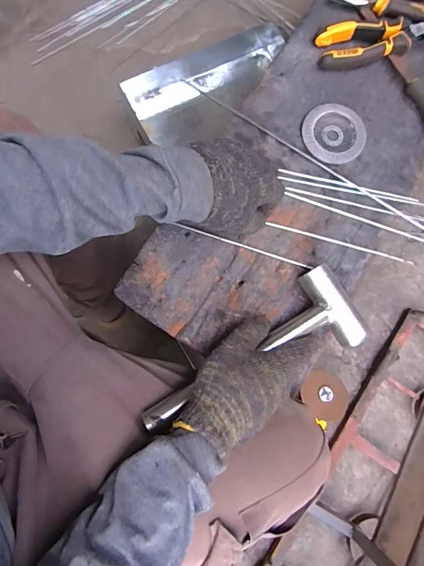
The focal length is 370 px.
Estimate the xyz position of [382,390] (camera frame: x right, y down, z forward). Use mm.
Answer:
(383, 243, 825)

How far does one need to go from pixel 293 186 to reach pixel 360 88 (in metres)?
0.175

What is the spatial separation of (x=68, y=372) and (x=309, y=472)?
0.257m

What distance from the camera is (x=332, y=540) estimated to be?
0.755 metres

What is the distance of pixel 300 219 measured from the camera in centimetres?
46.5

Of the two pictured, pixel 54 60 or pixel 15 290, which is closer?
pixel 15 290

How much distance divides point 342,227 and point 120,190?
0.284 meters

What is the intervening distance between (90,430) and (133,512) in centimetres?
9.3

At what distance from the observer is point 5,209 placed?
270 mm

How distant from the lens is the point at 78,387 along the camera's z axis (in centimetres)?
36.3

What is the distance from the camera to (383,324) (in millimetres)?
846

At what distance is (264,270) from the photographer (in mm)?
448

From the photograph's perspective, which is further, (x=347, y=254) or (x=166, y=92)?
(x=166, y=92)

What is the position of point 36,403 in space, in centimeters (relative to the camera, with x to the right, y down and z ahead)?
(-17.8, 12.2, 37.0)

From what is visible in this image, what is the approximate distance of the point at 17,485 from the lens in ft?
1.181

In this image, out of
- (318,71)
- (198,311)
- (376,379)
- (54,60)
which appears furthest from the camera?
(54,60)

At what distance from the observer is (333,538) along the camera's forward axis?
0.754 m

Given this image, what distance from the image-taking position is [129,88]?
77.5 cm

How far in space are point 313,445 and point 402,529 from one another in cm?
42.9

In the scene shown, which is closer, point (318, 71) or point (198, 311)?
point (198, 311)

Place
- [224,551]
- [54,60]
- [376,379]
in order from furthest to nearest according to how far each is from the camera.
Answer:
[54,60]
[376,379]
[224,551]

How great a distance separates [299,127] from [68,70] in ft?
2.495

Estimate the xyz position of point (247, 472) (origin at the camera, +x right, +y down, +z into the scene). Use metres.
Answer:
(0.034, 0.181, 0.350)
